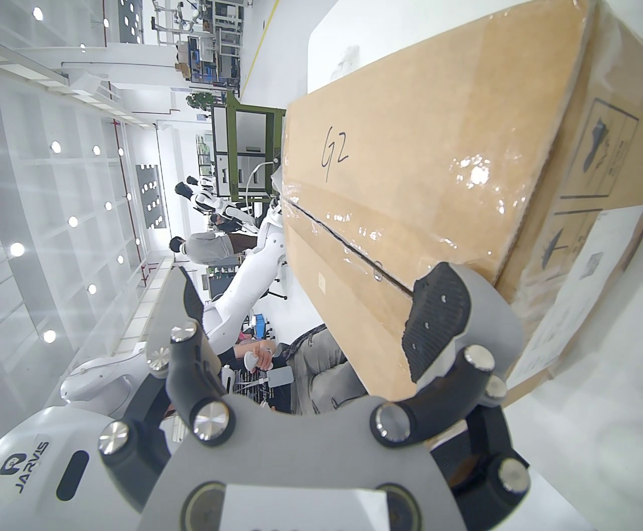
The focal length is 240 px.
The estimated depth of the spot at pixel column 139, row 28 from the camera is 4.90 m.
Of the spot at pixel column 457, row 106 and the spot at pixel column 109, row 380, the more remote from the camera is the spot at pixel column 109, row 380.
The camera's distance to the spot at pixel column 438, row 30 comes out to 0.26 m.
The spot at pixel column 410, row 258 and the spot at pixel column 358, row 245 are 0.05 m apart.
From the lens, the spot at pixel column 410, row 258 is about 0.13 m away.
